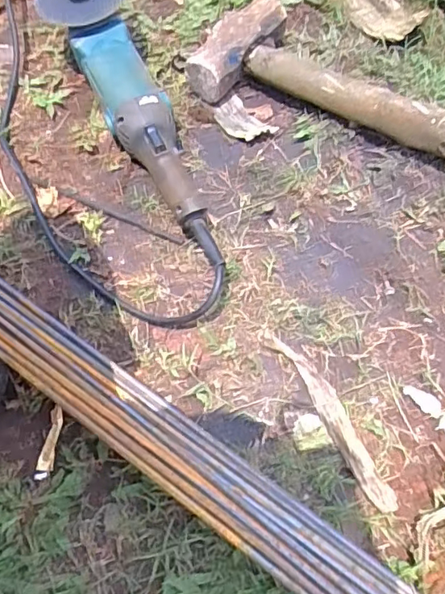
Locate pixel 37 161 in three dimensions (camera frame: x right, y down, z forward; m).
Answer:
(-0.199, -0.146, 0.580)

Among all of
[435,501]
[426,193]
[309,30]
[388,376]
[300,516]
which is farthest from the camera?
[309,30]

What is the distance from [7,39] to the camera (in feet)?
2.192

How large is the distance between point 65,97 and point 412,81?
15.36 inches

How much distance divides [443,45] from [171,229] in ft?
1.240

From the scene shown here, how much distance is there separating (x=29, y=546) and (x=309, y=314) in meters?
0.289

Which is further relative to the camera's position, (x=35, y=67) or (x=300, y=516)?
(x=35, y=67)

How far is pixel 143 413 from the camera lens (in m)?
0.398

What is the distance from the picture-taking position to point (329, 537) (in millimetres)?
360

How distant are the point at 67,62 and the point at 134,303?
332 millimetres

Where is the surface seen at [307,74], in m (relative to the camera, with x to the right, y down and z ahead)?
(0.089, -0.232, 0.555)

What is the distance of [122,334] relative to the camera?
0.489 meters

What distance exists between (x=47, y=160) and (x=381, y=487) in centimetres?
45.3

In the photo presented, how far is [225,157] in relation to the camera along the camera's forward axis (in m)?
0.566

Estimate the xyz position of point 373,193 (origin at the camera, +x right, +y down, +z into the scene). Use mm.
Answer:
(149, -102, 528)

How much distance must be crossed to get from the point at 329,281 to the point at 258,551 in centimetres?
24.0

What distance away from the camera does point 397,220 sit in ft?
1.692

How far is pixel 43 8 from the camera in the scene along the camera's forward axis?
59.6 cm

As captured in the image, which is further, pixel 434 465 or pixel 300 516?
pixel 434 465

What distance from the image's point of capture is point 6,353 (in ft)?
1.374

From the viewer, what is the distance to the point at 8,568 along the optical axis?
1.352 ft

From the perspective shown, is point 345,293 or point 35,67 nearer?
point 345,293

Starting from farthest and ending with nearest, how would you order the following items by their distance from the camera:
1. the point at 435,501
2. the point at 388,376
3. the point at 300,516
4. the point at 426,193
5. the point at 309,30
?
1. the point at 309,30
2. the point at 426,193
3. the point at 388,376
4. the point at 435,501
5. the point at 300,516
